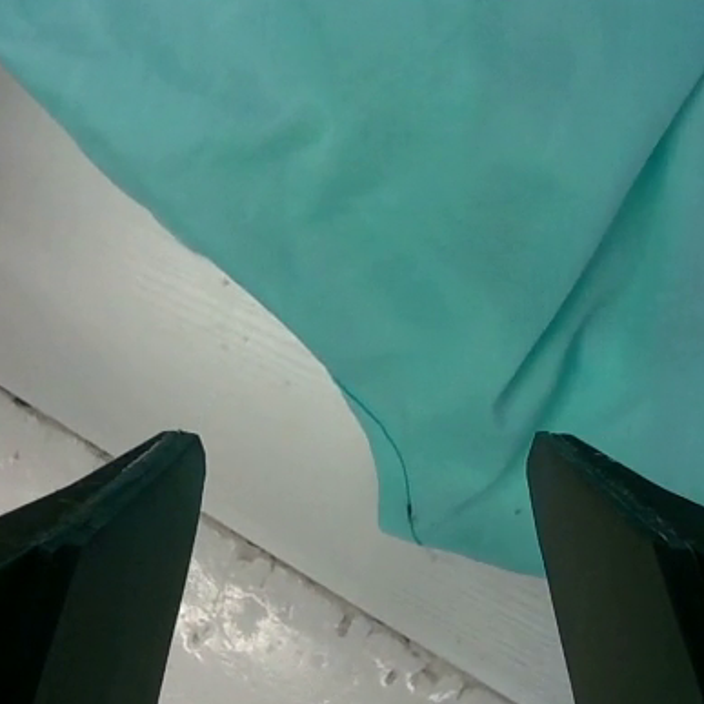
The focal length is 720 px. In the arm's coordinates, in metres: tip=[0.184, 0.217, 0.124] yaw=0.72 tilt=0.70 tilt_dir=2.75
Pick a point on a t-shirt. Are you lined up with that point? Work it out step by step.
T-shirt: at (424, 151)
Where the gripper would land, going straight down: (455, 358)
Offset right in the image: about -0.013 m
Offset up in the image: about 0.062 m
Image right, in the arm's axes = (cos(yaw), sin(yaw)) = (cos(0.72), sin(0.72)) = (0.752, 0.659)
Image up, in the arm's axes = (-sin(yaw), cos(yaw)) = (-0.659, 0.752)
Move = offset right * image right + offset up * image up = -0.013 * (0.752, 0.659) + 0.062 * (-0.659, 0.752) = (-0.051, 0.038) m
Target = tip + move = (0.184, 0.217) + (-0.051, 0.038) = (0.133, 0.255) m
Distance to move = sqrt((-0.051)^2 + 0.038^2) = 0.064 m
Lined up (within 0.02 m)? 0.064 >= 0.02, so no
